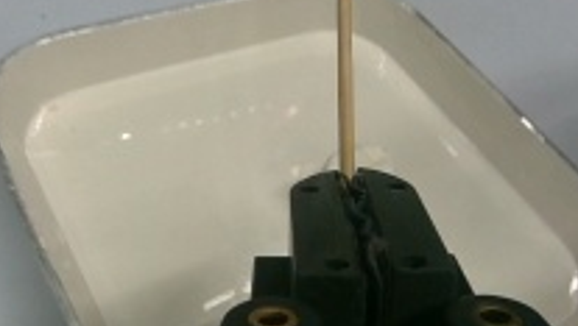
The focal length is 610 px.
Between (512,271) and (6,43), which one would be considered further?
(6,43)

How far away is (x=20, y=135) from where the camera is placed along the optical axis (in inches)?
6.90

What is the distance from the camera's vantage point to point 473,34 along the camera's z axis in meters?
0.258

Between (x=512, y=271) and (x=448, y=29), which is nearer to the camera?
(x=512, y=271)

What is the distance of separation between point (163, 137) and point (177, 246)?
40 millimetres

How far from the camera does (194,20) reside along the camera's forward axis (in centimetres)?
20.6

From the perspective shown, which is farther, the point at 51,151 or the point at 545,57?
the point at 545,57

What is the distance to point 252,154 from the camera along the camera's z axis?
0.626 feet

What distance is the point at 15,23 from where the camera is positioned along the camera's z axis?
0.697 feet

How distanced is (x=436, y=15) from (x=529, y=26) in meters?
0.043

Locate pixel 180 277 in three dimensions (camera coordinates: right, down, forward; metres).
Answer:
(-0.029, 0.030, 0.159)

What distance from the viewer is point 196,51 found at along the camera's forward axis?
0.692 ft

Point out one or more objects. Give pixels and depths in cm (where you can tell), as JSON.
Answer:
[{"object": "white tray", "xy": [26, 84], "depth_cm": 17.9}, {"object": "thin wooden skewer", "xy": [344, 23]}]

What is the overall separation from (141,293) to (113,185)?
36 mm

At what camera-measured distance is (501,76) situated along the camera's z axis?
0.243m

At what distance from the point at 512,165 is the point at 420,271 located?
13.8cm

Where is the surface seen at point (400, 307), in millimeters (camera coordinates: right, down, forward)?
(14, 18, 74)

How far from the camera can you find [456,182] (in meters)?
0.199
